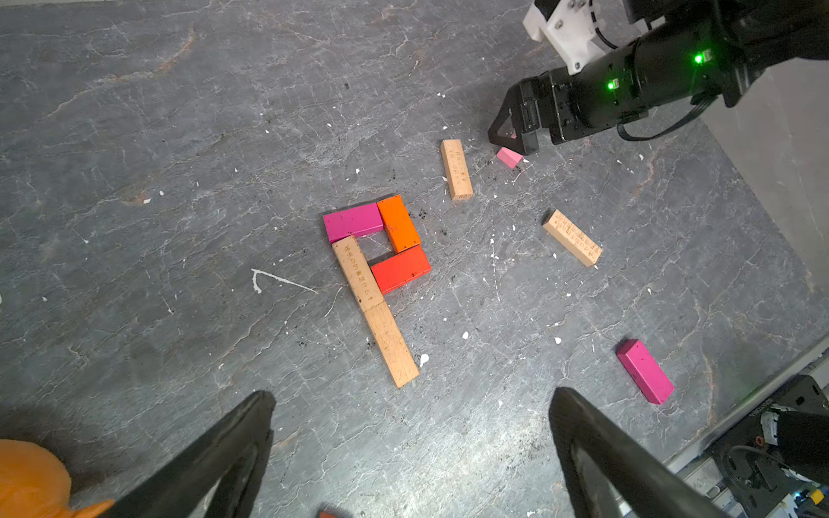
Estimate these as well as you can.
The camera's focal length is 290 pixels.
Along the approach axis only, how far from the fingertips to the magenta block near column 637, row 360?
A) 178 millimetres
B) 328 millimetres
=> A)
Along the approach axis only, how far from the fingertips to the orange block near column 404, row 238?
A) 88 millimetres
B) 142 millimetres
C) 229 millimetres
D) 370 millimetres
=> C)
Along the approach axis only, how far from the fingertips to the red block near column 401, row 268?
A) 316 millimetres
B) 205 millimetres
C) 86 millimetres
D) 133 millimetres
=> B)
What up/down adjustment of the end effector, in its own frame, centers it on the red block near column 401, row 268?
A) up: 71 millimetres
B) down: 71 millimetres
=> B)
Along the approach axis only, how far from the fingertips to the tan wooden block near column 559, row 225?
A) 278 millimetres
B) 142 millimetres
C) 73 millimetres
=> A)
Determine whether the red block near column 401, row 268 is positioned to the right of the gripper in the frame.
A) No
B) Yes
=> A)
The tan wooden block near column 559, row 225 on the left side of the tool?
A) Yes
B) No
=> B)
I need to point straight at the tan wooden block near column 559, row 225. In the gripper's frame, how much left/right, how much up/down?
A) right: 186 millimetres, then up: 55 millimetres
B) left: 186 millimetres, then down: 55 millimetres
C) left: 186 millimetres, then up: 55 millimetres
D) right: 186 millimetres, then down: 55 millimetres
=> D)
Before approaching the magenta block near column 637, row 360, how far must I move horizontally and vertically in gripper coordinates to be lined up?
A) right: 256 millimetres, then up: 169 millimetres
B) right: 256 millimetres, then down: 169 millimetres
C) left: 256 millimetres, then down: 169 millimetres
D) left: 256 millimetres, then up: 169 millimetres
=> B)
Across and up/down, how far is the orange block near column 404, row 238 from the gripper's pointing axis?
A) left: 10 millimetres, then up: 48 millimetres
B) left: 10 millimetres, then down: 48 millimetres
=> B)
